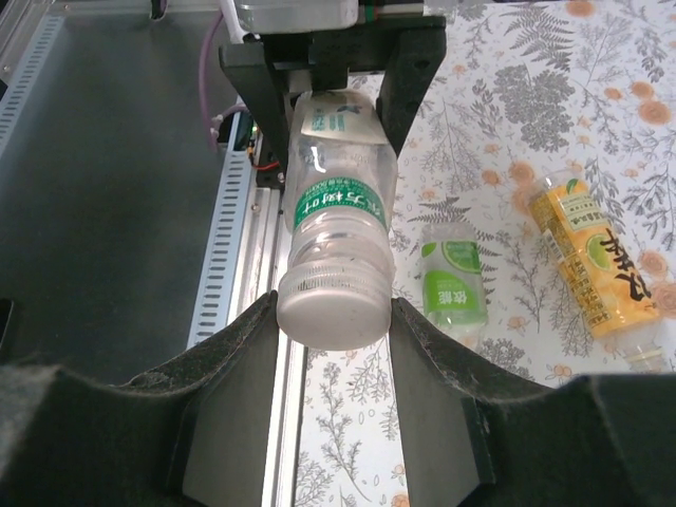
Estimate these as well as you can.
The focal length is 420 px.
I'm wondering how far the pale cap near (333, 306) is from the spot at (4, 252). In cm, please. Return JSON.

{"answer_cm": 57.5}

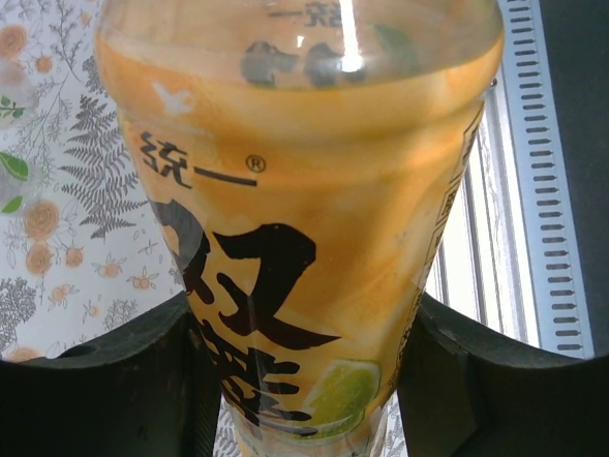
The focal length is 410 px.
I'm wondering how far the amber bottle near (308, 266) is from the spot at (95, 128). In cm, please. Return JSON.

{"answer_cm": 43.6}

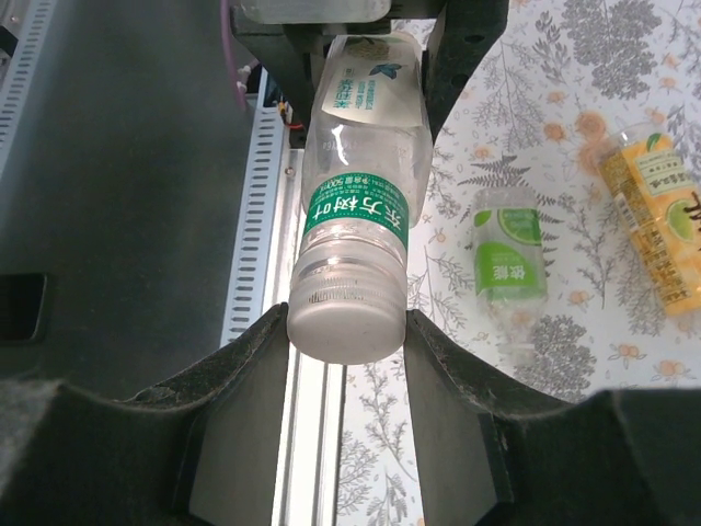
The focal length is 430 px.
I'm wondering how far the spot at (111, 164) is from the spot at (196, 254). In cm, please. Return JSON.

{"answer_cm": 17.8}

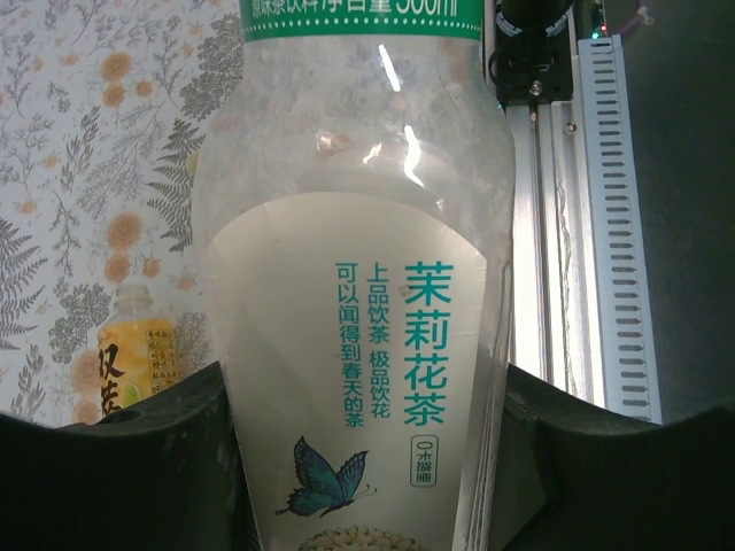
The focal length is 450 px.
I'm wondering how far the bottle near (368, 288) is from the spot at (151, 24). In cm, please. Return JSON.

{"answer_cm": 62.5}

